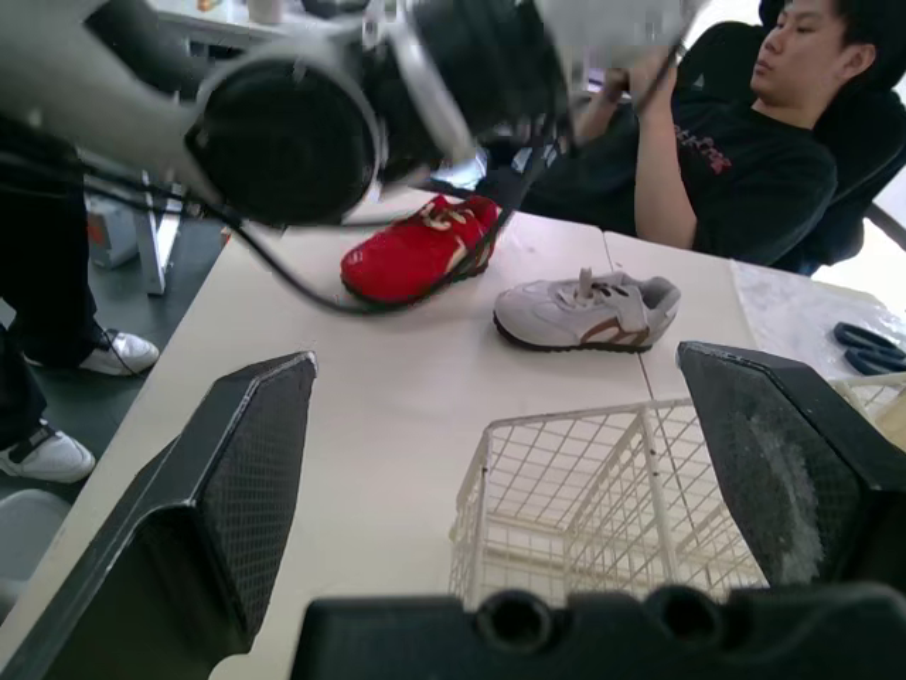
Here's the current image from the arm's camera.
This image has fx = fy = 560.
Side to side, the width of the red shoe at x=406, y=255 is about 2.6 inches.
